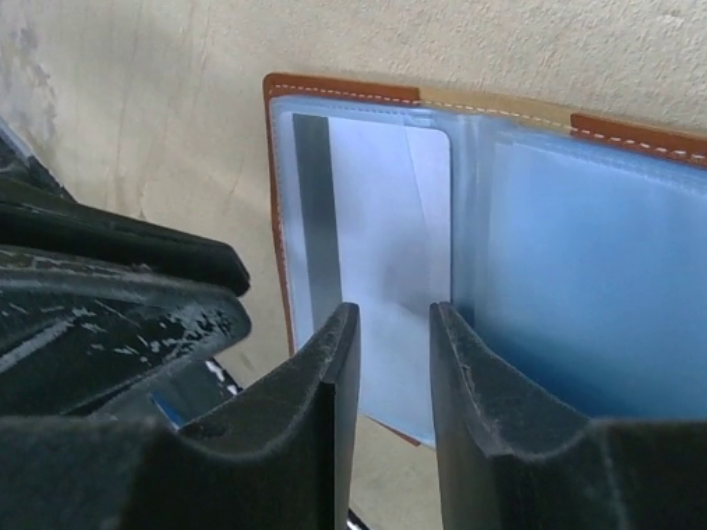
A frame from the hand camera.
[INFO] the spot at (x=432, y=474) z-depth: 184 mm
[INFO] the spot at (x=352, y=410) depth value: 128 mm
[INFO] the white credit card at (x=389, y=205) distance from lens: 153 mm
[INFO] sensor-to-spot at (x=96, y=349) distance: 133 mm
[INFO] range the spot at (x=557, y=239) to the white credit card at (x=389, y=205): 46 mm
